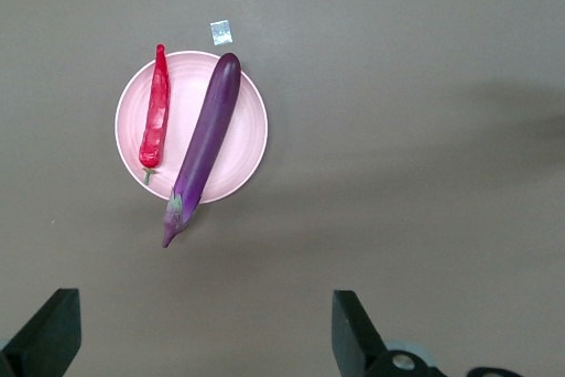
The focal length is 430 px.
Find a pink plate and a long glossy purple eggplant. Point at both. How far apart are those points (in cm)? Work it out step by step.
Pink plate: at (191, 67), depth ≈ 55.9 cm
Long glossy purple eggplant: at (225, 83), depth ≈ 52.7 cm
Difference across the image ≈ 5.1 cm
Depth difference = 55.9 - 52.7 = 3.2 cm
Straight-line distance = √(difference across the image² + depth difference²) = √(5.1² + 3.2²) = 6.0 cm
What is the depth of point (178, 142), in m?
0.570
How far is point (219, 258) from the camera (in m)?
0.591
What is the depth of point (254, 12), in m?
0.559
